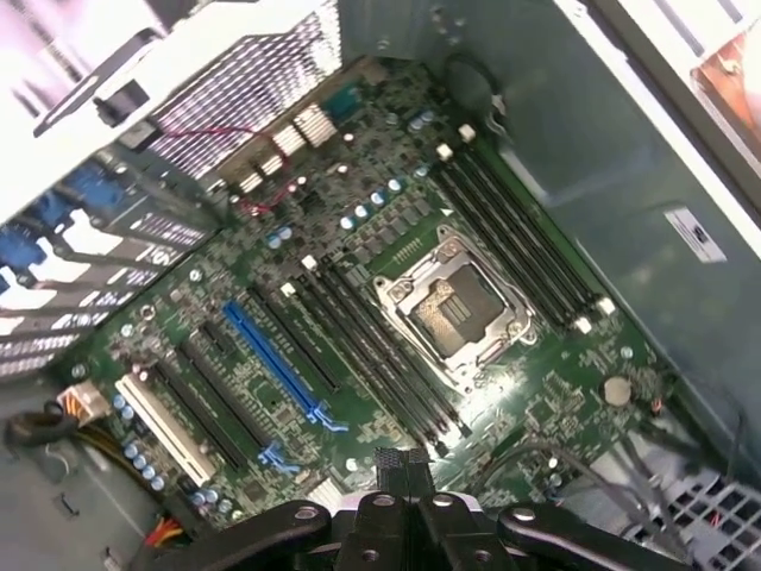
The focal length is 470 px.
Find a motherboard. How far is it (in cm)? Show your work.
Position in the image: (384, 294)
Edge pixels: (174, 497), (540, 208)
Apparent size = √((540 - 174)² + (497 - 208)²) = 466 px
True size ≈ 31.9 cm
Distance = focal length · true size / apparent size = 470 · 31.9 / 466 = 32.2 cm
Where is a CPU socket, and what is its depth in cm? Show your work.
Position in the image: (450, 303)
Edge pixels: (415, 264), (500, 354)
Apparent size = √((500 - 415)² + (354 - 264)²) = 124 px
True size ≈ 8.5 cm
Distance = focal length · true size / apparent size = 470 · 8.5 / 124 = 32.2 cm
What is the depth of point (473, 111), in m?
0.32
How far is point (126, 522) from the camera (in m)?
0.28
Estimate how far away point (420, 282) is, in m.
0.32
